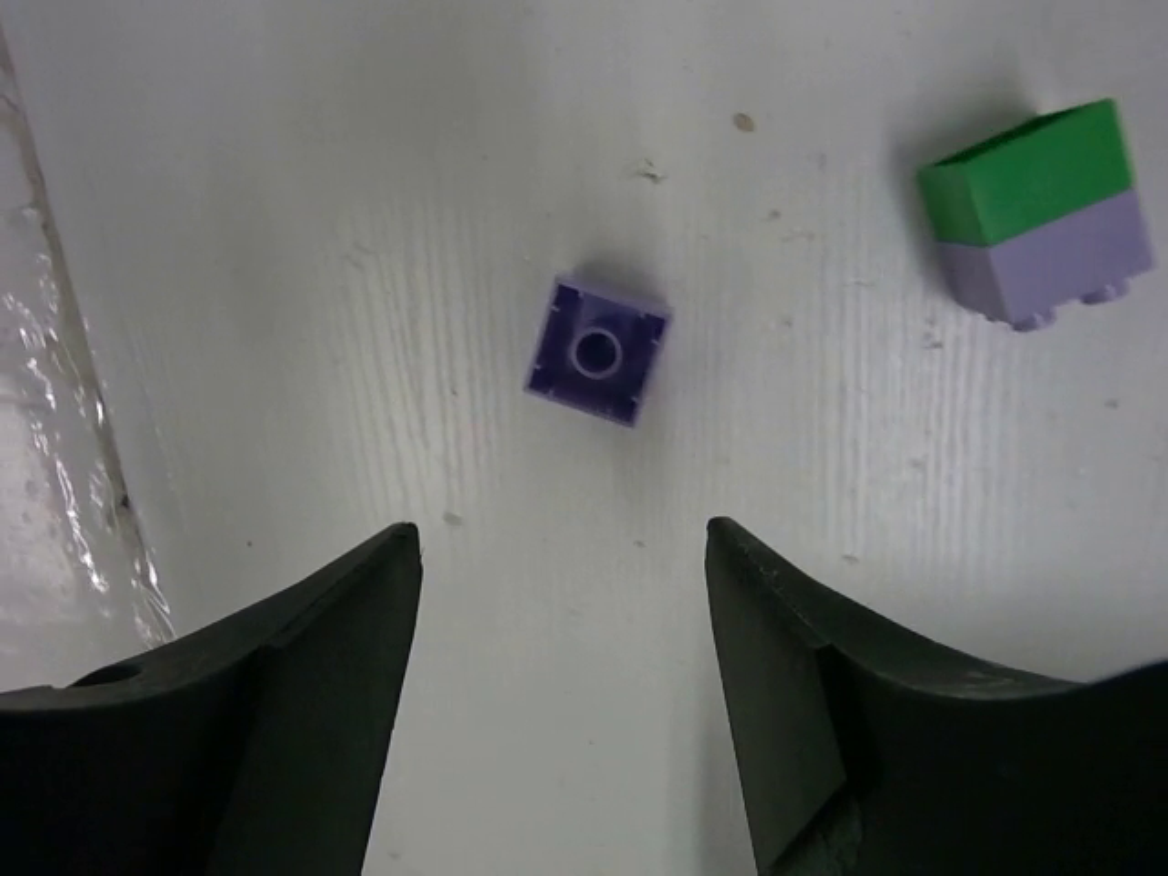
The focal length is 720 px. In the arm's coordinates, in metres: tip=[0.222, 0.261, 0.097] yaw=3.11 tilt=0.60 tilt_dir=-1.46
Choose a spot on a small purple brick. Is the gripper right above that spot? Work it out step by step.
Small purple brick: at (601, 353)
Spot straight below the gripper: (593, 442)
Offset right in the picture ≈ 0.005 m
Offset up in the picture ≈ 0.030 m
Picture right, in the arm's axes = (cos(yaw), sin(yaw)) = (cos(3.11), sin(3.11)) = (-1.000, 0.032)
Picture up, in the arm's axes = (-sin(yaw), cos(yaw)) = (-0.032, -1.000)
Move = offset right × picture right + offset up × picture up = 0.005 × (-1.000, 0.032) + 0.030 × (-0.032, -1.000) = (-0.006, -0.030) m
Target = tip + move = (0.222, 0.261) + (-0.006, -0.030) = (0.216, 0.231) m
Distance to move = √((-0.006)² + (-0.030)²) = 0.031 m
Lined up (within 0.02 m)? 0.031 ≥ 0.02, so no
